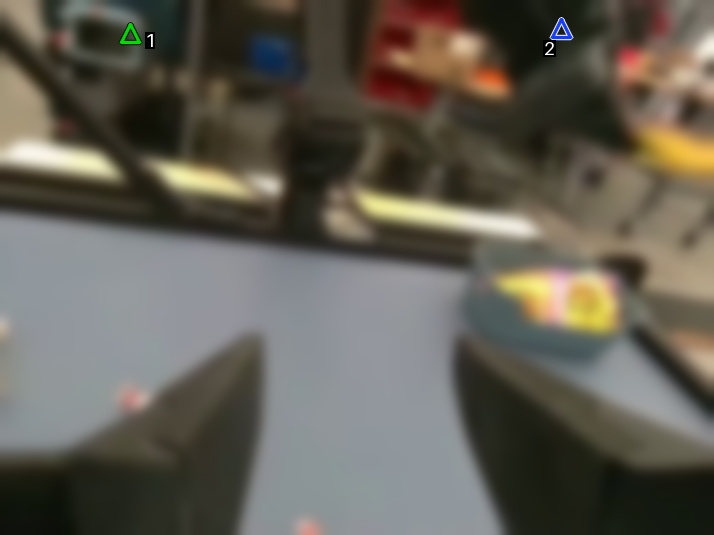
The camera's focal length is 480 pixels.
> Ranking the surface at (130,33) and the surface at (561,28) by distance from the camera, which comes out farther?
The surface at (130,33).
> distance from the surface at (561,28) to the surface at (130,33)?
235.0 centimeters.
